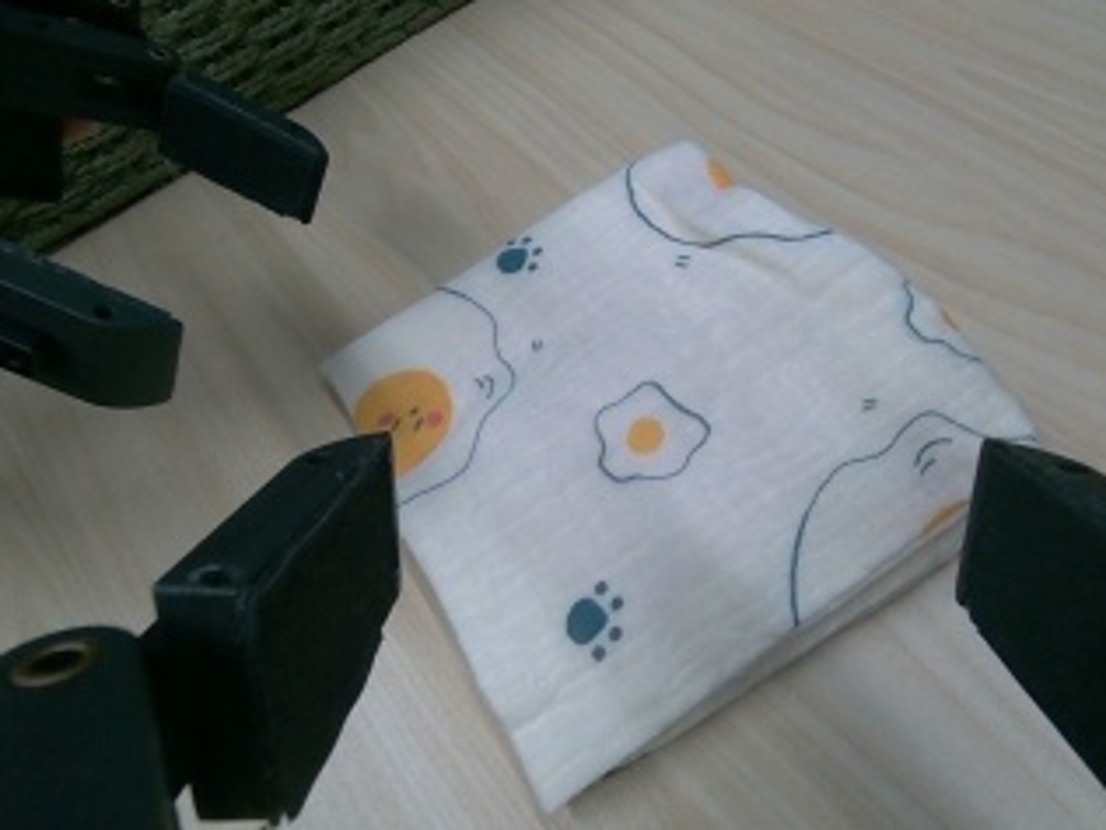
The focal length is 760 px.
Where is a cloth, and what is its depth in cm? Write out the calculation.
Position in the image: (684, 407)
Endpoints: (435, 589), (906, 285)
Size in pixels = sqrt((906 - 435)^2 + (589 - 285)^2) = 561 px
Real size: about 14.6 cm
Depth = focal length * real size / size in pixels = 760 * 14.6 / 561 = 19.8 cm
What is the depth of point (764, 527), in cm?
18.2
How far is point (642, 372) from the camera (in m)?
0.21
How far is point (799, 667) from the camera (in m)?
0.18
